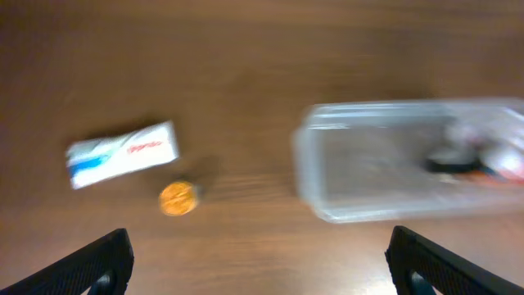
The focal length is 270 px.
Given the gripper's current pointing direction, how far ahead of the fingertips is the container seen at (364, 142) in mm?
300 mm
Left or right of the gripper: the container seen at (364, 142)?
right
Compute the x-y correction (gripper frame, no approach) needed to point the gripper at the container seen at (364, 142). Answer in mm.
156 mm to the right and 101 mm down
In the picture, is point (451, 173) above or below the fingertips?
above
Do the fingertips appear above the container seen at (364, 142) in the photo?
no
